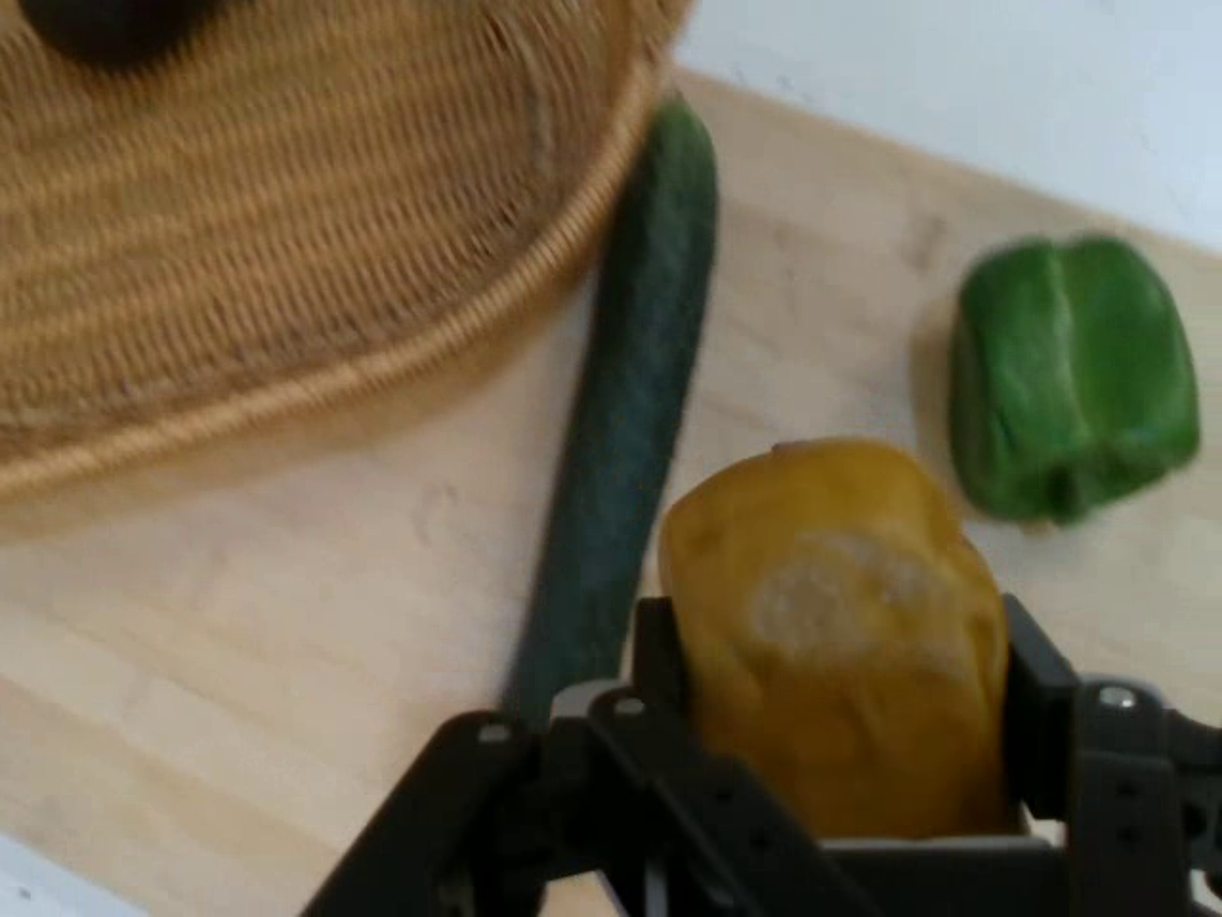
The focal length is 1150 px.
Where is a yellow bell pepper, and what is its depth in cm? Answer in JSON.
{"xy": [837, 602], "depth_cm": 15.6}
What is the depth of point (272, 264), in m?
0.429
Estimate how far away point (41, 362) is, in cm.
42.6
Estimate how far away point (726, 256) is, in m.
0.421
